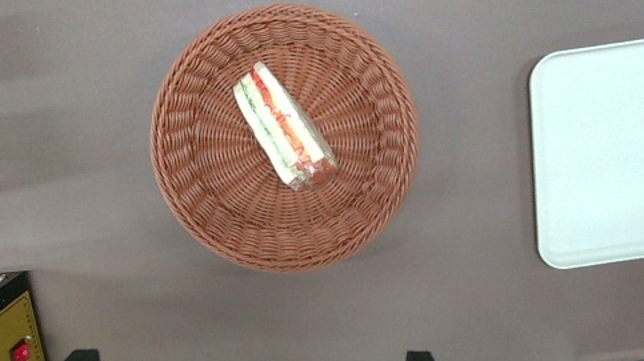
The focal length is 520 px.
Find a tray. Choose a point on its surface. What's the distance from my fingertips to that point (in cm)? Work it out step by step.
Where the fingertips would meet: pixel (257, 359), depth ≈ 16.3 cm
Tray: pixel (626, 113), depth ≈ 60.9 cm
Forward = object depth - fingertip depth = 60.9 - 16.3 = 44.6 cm
Right of the fingertips ≈ 40.3 cm
Down from the fingertips ≈ -14.7 cm
Total distance = √(forward² + right² + down²) = √(44.6² + 40.3² + (-14.7)²) = 61.9 cm
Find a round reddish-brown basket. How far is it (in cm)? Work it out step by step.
Pixel: (222, 189)
Edges: (190, 45), (378, 232)
Apparent size = √((378 - 190)² + (232 - 45)²) = 265 px
Actual size ≈ 28.8 cm
Distance = focal length × actual size / apparent size = 520 × 28.8 / 265 = 56.5 cm
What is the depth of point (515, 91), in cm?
60.5
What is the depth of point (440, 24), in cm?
59.0
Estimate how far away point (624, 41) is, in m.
0.59
